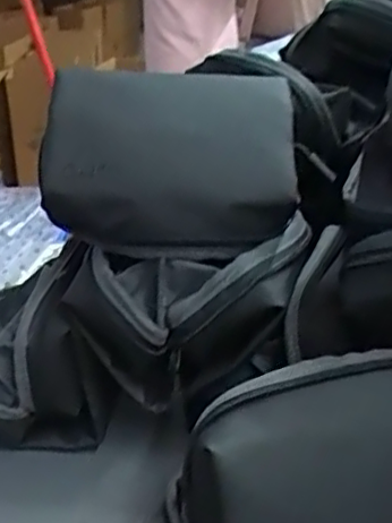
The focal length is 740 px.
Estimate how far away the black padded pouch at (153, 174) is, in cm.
47.3
